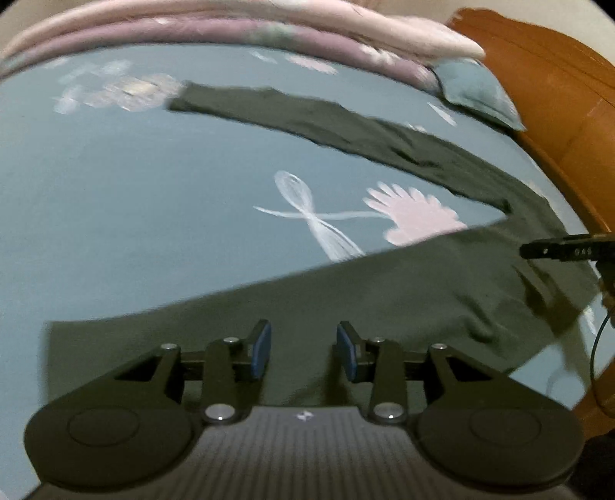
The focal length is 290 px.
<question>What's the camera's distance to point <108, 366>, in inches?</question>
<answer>4.9 in.</answer>
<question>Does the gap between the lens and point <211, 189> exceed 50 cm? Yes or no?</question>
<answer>No.</answer>
